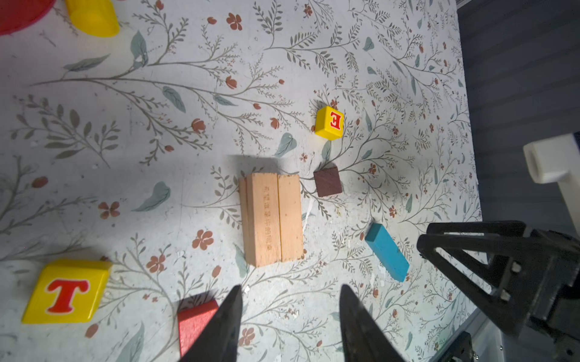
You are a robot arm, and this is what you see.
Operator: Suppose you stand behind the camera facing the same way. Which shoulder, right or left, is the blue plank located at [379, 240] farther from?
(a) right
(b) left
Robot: b
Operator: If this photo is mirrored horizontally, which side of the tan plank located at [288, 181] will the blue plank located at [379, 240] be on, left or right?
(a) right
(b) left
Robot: b
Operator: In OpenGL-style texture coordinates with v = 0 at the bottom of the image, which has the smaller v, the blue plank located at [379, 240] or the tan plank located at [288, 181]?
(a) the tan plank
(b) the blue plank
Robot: b
